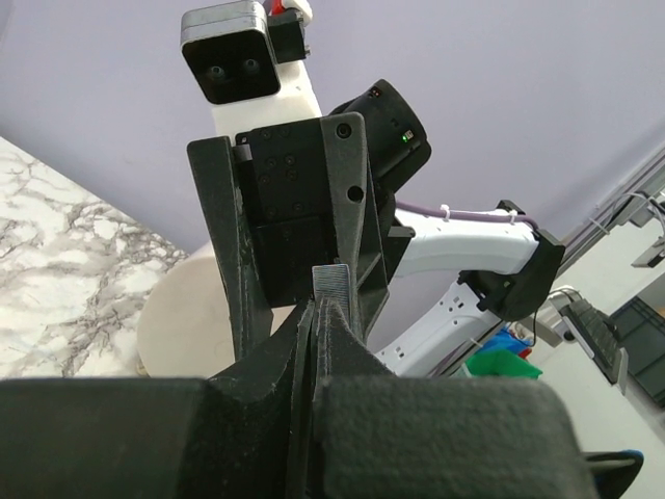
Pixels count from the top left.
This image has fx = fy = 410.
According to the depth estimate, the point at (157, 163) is 29.8 in from the camera.
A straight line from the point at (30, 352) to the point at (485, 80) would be 29.5 in long.
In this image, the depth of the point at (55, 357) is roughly 18.8 in.
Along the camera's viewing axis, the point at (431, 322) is 21.2 in out.
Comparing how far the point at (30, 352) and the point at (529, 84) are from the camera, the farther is the point at (529, 84).
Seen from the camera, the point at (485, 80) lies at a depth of 26.4 in.
